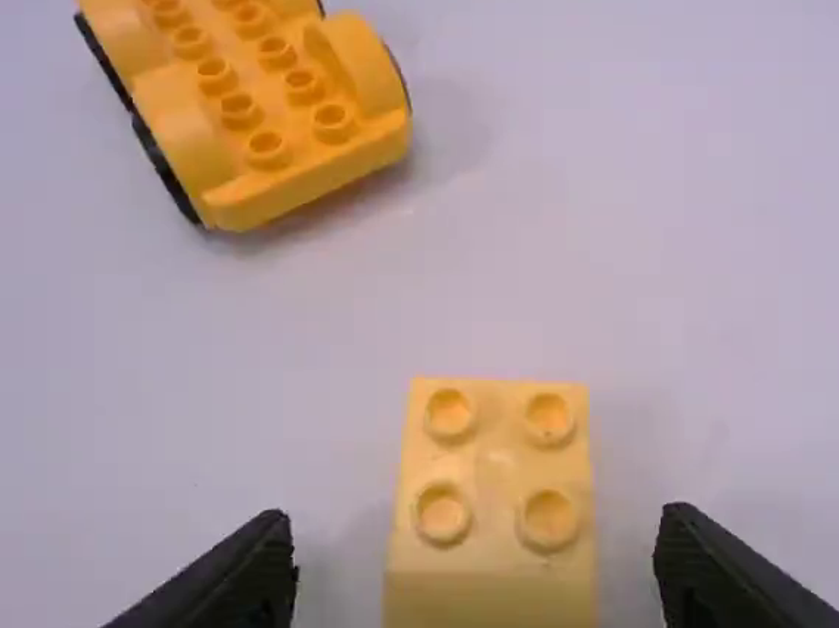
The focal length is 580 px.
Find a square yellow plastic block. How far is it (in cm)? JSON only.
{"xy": [490, 590], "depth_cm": 8.3}
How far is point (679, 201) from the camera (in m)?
0.154
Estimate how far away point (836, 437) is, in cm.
12.1
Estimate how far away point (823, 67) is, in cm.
18.4
